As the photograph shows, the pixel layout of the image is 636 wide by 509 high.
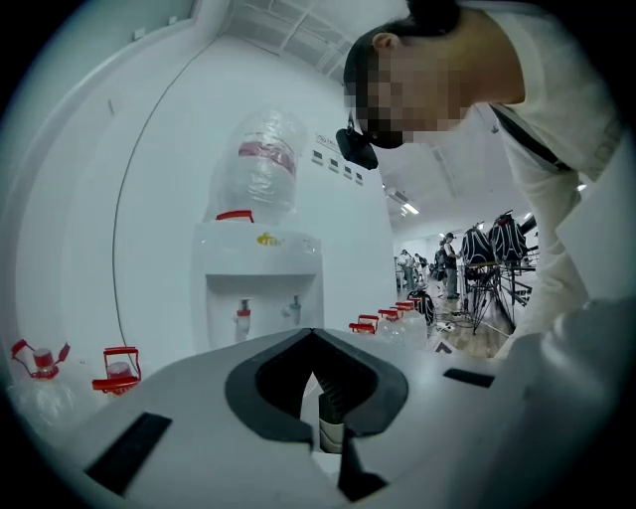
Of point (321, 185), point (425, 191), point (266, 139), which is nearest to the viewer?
point (266, 139)

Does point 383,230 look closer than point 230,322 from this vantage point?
No

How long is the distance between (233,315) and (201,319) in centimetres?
6.6

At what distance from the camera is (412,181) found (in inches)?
162.08

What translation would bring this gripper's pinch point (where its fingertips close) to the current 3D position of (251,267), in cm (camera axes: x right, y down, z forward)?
(-13.9, -2.5, 17.6)

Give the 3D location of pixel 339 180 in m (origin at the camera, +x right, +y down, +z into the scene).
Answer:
(0.153, -0.508, 0.969)

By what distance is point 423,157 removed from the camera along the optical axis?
3038 mm

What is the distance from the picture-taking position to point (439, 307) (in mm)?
2417

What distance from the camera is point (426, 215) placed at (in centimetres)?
559.6

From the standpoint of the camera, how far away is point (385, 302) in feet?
3.53

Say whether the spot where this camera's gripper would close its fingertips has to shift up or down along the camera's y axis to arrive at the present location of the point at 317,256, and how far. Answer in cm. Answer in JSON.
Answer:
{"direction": "up", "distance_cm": 4.5}

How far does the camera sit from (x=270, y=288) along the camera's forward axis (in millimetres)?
329

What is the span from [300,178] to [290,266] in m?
0.63

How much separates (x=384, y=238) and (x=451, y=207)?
6593mm

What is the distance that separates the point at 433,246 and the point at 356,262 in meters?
7.28

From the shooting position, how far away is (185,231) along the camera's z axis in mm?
419

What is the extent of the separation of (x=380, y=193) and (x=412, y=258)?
20.015 feet

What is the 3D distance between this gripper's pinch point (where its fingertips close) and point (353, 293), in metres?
0.81

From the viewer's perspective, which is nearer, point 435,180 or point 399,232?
point 435,180

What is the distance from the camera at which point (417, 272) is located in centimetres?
607.2

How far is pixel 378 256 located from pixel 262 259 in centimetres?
98.5

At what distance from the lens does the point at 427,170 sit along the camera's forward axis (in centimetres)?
350.5

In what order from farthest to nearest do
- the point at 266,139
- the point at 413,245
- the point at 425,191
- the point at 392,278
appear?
the point at 413,245 > the point at 425,191 > the point at 392,278 > the point at 266,139

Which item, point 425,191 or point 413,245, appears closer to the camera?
point 425,191

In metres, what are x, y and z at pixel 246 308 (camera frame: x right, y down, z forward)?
(-0.130, 0.102, 0.253)

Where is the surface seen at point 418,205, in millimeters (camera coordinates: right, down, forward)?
(4196, -2008, 5344)

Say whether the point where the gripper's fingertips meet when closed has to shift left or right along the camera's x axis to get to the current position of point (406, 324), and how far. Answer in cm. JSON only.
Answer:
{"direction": "right", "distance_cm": 53.2}
